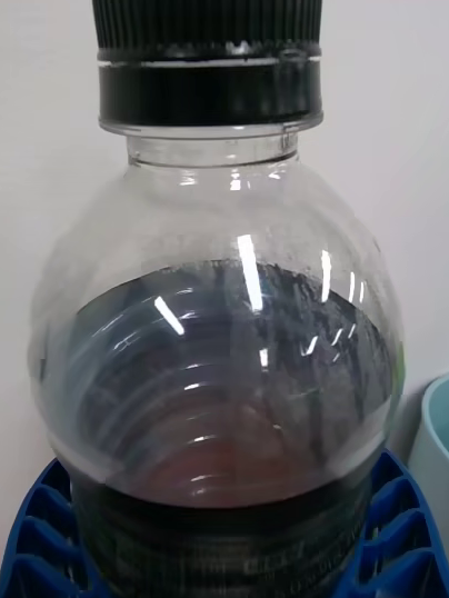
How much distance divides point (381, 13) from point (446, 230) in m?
0.14

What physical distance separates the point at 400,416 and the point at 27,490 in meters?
0.27

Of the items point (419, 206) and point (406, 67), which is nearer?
point (406, 67)

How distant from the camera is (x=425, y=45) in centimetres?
21.3

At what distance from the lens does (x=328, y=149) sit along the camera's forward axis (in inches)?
8.43

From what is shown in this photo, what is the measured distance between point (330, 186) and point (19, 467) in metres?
0.21

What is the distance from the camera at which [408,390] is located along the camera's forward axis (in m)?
0.34

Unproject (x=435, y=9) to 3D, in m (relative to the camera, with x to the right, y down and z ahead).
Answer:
(0.103, -0.141, 0.207)

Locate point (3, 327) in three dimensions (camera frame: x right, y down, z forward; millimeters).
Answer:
(-92, 12, 182)

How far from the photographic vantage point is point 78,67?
0.506 ft

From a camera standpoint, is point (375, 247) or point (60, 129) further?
point (375, 247)

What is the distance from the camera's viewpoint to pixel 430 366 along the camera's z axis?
0.34 meters

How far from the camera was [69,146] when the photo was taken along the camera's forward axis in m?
0.16

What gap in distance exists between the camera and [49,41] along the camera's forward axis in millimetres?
147

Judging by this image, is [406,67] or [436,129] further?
[436,129]

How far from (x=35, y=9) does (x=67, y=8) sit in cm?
1.0

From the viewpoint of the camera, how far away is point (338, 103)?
0.21m
